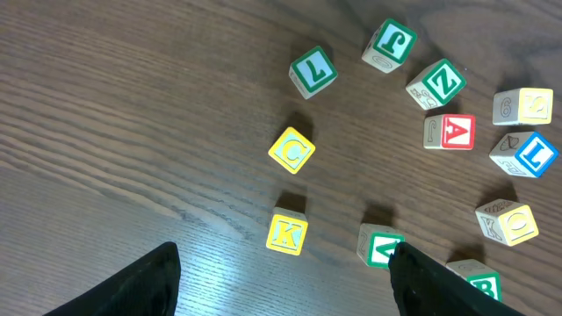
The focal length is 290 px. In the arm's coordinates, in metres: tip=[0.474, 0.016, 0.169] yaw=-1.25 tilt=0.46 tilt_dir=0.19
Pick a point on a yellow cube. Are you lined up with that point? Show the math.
Yellow cube: pixel (291, 150)
Where the gripper would land: (271, 193)
Gap right in the picture ≈ 0.017 m
Gap up in the picture ≈ 0.041 m
Picture right, in the arm's axes = (cos(yaw), sin(yaw)) = (cos(-1.25), sin(-1.25)) = (0.315, -0.949)
Picture up, in the arm's axes = (-sin(yaw), cos(yaw)) = (0.949, 0.315)
Move = gap right × picture right + gap up × picture up = 0.017 × (0.315, -0.949) + 0.041 × (0.949, 0.315) = (0.044, -0.003) m
Target = tip + move = (0.474, 0.016) + (0.044, -0.003) = (0.518, 0.013) m
Length of the move = √(0.044² + (-0.003)²) = 0.044 m
Lined up (within 0.02 m)? 0.044 ≥ 0.02, so no
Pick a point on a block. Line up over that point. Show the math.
Block: pixel (523, 154)
Where the gripper would land: (271, 193)
Gap right in the picture ≈ 0.220 m
Gap up in the picture ≈ 0.038 m
Picture right, in the arm's axes = (cos(yaw), sin(yaw)) = (cos(-1.25), sin(-1.25)) = (0.315, -0.949)
Picture up, in the arm's axes = (-sin(yaw), cos(yaw)) = (0.949, 0.315)
Move = gap right × picture right + gap up × picture up = 0.220 × (0.315, -0.949) + 0.038 × (0.949, 0.315) = (0.105, -0.197) m
Target = tip + move = (0.474, 0.016) + (0.105, -0.197) = (0.579, -0.181) m
Length of the move = √(0.105² + (-0.197)²) = 0.223 m
Lined up already (within 0.02 m)? 0.223 ≥ 0.02, so no
